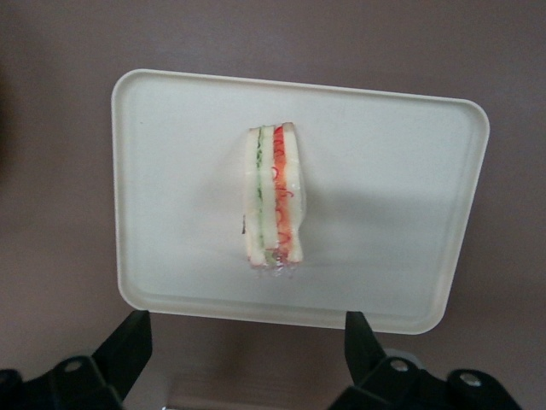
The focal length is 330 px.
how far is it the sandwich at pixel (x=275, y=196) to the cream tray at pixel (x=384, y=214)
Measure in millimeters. 128
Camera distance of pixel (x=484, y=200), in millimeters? 351
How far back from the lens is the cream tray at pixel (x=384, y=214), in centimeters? 35.8
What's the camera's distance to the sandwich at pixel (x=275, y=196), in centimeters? 31.3
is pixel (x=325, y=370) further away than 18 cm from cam yes
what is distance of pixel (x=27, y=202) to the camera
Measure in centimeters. 36.6
